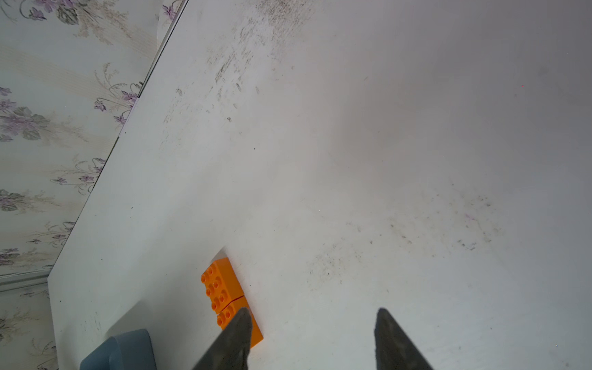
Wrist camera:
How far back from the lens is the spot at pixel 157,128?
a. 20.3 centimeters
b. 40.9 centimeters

b.

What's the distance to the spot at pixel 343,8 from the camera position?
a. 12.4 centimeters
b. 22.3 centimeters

b.

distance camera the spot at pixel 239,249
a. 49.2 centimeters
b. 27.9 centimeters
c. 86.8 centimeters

b.

